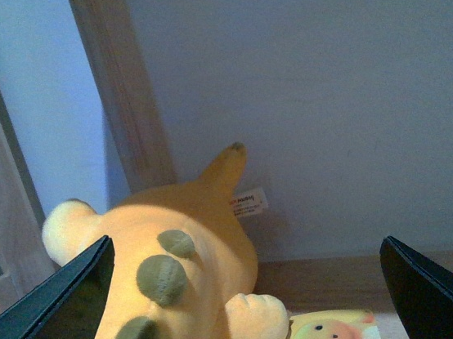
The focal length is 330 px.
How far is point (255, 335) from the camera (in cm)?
22.6
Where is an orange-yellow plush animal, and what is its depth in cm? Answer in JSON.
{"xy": [182, 310], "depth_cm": 15.8}
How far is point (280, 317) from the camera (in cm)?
24.1
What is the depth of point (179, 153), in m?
0.421
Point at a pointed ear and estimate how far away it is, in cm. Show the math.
Position in the image: (222, 174)
Edges: (215, 158), (241, 175)
Apparent span = √((241 - 215)² + (175 - 158)²) = 31 px
True span ≈ 3.2 cm
Distance from the camera = focal length × true span / apparent span = 330 × 3.2 / 31 = 34.1 cm
